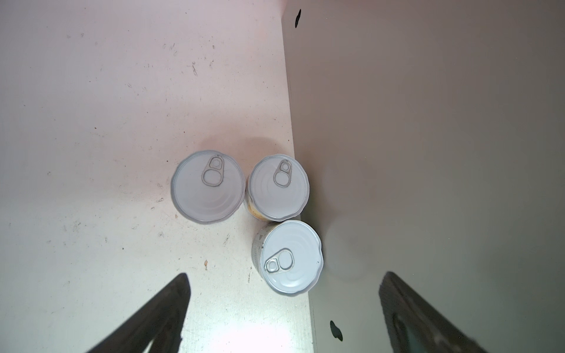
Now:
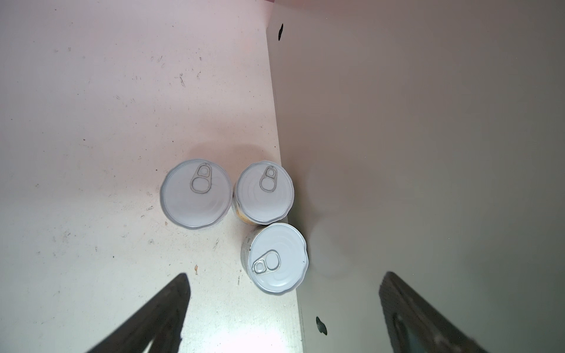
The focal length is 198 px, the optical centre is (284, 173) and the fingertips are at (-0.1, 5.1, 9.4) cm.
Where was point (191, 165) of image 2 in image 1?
[202, 156]
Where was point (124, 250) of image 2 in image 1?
[134, 242]
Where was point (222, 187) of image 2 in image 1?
[234, 180]
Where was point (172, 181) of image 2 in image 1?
[183, 172]
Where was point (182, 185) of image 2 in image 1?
[193, 177]
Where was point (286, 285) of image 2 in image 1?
[299, 286]
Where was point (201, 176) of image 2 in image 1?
[213, 168]
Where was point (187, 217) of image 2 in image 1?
[197, 211]
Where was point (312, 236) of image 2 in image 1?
[327, 235]
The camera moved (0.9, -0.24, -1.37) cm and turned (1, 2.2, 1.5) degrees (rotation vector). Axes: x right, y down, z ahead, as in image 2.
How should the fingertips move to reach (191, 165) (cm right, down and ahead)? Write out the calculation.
In image 1: (202, 156)
Lens distortion: small
Corrected for the turn = (202, 156) rotated by (-1, -2.2, -1.5) degrees = (193, 162)
Shift in y = 162 - 165 = -3 px, too small to triangulate
Depth by eye ≈ 22.2 cm
Right of the camera = (x - centre x) * depth / focal length = (191 - 284) * 22.2 / 198 = -10.4 cm
Down from the camera = (y - centre y) * depth / focal length = (165 - 173) * 22.2 / 198 = -0.9 cm
From the fingertips = (right, down, depth) - fingertips = (-10.4, -0.9, 22.2) - (-0.1, 5.1, 9.4) = (-10.3, -6.0, 12.8) cm
Between the fingers? no
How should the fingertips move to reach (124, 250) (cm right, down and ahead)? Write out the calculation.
In image 1: (134, 242)
Lens distortion: small
Corrected for the turn = (134, 242) rotated by (-1, -2.2, -1.5) degrees = (123, 252)
Shift in y = 252 - 250 = 2 px, too small to triangulate
Depth by eye ≈ 23.4 cm
Right of the camera ≈ -18.9 cm
Down from the camera ≈ 8.5 cm
From the fingertips = (right, down, depth) - fingertips = (-18.9, 8.5, 23.4) - (-0.1, 5.1, 9.4) = (-18.8, 3.4, 14.0) cm
Between the fingers? no
